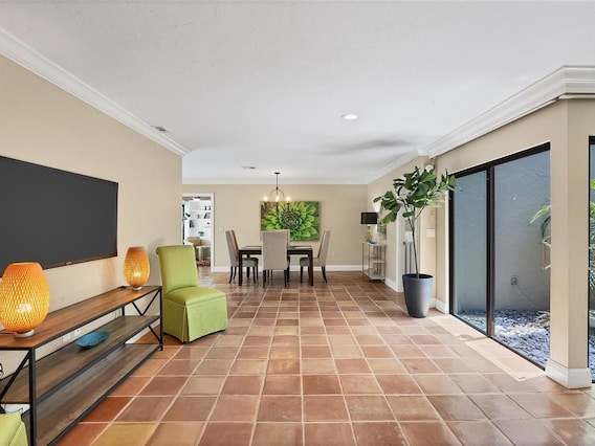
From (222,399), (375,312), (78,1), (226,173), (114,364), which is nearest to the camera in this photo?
(78,1)

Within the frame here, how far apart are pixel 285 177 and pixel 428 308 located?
464 cm

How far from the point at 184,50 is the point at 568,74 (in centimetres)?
267

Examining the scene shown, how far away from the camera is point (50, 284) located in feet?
7.57

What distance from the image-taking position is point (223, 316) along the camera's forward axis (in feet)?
12.1

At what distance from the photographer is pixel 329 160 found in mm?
5674

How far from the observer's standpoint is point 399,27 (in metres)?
1.81

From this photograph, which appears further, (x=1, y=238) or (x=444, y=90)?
(x=444, y=90)

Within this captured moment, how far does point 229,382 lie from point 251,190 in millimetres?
6111

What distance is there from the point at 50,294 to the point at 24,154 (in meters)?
0.98

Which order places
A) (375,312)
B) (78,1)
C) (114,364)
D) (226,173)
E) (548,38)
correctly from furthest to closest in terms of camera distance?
1. (226,173)
2. (375,312)
3. (114,364)
4. (548,38)
5. (78,1)

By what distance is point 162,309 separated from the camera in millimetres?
3392

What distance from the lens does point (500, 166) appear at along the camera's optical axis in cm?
339

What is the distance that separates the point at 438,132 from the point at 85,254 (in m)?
3.88

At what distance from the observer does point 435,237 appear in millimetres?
4640

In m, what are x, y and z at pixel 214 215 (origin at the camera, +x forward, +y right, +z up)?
(8.19, -2.13, 0.20)

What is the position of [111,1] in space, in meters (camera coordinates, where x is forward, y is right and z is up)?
(1.61, -0.93, 1.11)

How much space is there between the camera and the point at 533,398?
2.27m

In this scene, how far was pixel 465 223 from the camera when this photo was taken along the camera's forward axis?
4111 millimetres

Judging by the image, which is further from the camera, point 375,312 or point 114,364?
point 375,312

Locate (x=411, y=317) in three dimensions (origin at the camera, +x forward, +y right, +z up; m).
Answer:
(4.20, 1.50, -1.25)

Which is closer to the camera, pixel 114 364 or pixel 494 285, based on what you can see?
pixel 114 364

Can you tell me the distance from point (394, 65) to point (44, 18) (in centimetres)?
211
